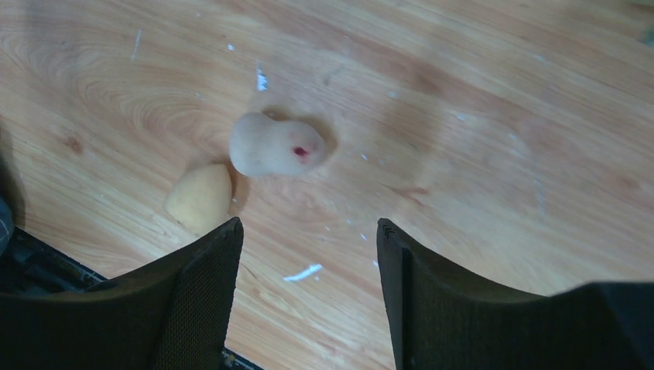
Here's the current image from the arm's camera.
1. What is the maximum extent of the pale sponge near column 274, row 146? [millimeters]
54 millimetres.
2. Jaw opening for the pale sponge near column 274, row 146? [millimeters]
30 millimetres.
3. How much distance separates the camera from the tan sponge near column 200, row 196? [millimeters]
207 millimetres.
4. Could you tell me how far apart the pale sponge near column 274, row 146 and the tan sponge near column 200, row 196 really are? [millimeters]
62 millimetres.
